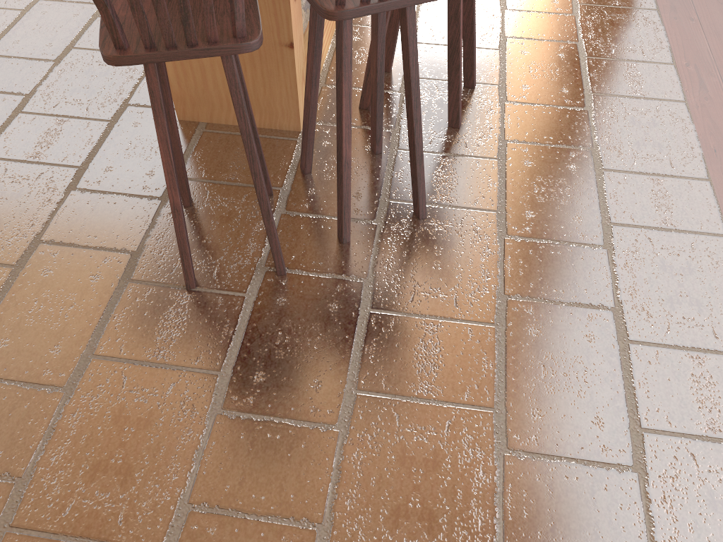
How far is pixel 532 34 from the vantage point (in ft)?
10.3

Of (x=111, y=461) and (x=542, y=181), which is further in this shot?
(x=542, y=181)

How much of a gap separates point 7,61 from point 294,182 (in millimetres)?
1635

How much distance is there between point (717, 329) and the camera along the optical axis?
200cm

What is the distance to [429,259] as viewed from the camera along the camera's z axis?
7.14 ft

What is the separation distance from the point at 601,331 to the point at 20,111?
2509 mm

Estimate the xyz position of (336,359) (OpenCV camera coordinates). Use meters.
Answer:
(-0.08, 0.27, 1.92)

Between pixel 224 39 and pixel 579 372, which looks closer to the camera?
pixel 224 39

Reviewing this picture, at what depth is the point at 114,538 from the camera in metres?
1.58

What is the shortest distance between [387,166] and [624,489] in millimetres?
1420

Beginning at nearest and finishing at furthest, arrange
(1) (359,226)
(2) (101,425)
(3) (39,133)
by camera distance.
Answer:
(2) (101,425) < (1) (359,226) < (3) (39,133)

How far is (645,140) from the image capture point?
260cm

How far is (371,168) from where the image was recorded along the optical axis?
2.48m

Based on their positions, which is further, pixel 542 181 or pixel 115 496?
pixel 542 181

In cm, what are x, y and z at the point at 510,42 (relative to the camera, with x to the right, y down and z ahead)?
(73, -112, 308)

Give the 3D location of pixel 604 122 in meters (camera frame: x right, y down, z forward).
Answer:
(1.04, -0.64, 2.68)

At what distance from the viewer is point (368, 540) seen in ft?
5.18

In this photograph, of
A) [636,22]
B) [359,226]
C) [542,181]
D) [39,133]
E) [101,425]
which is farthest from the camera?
[636,22]

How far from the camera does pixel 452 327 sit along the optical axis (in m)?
2.00

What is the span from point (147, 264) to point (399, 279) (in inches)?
34.2

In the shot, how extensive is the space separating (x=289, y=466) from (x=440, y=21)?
95.6 inches

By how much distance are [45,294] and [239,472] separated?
0.94 metres

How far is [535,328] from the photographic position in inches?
78.6
